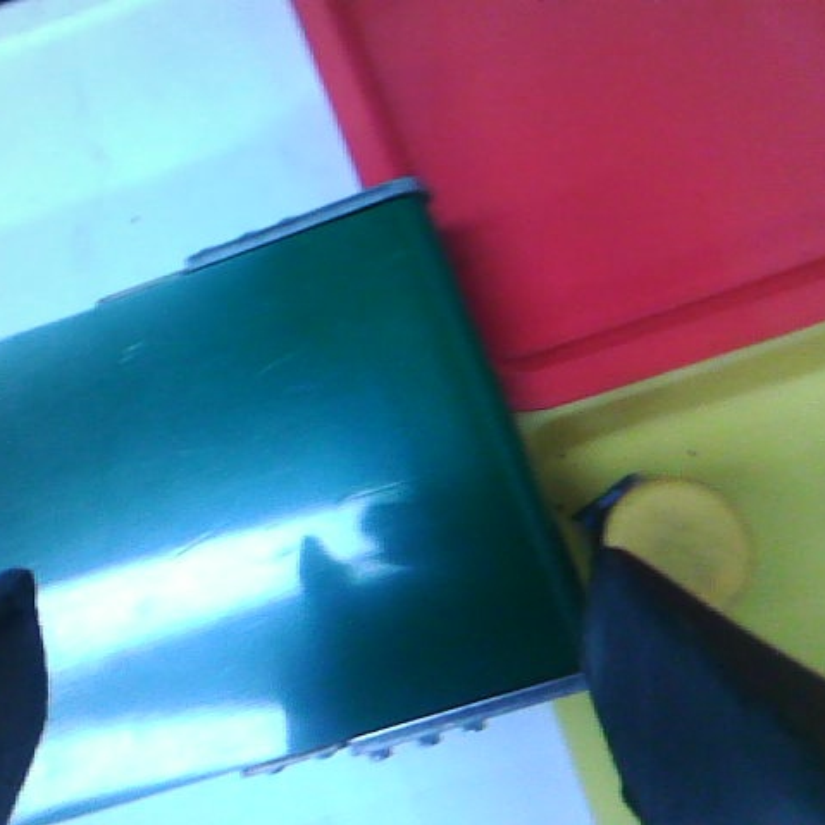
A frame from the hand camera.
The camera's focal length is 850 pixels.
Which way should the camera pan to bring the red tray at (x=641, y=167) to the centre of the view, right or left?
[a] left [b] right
b
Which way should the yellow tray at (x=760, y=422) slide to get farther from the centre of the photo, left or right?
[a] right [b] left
a
